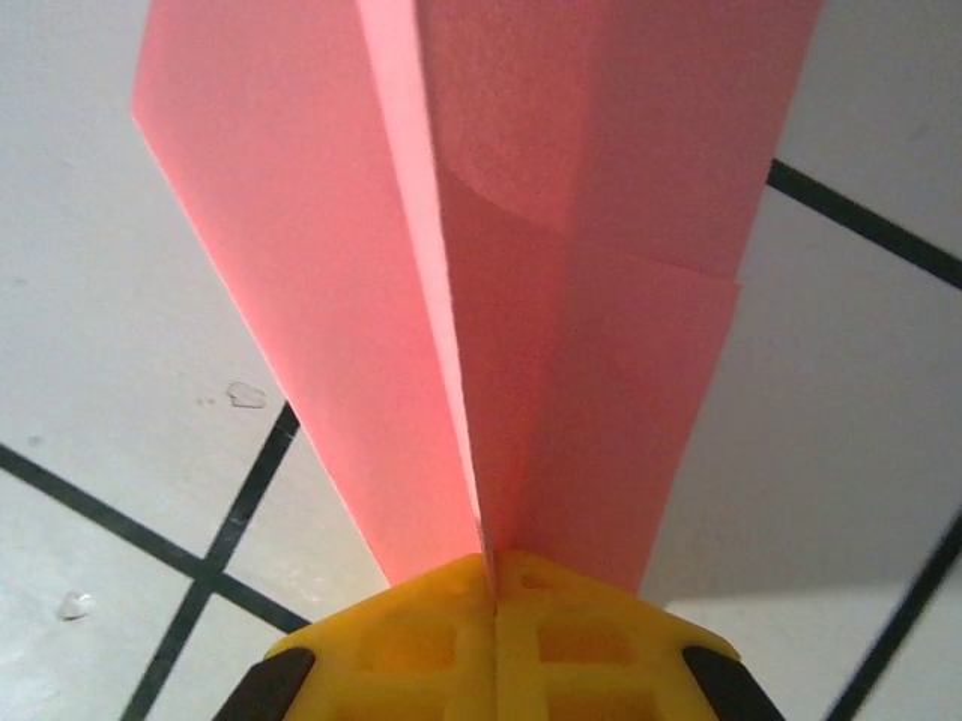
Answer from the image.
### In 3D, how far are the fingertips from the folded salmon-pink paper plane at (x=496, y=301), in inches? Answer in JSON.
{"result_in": 1.7}

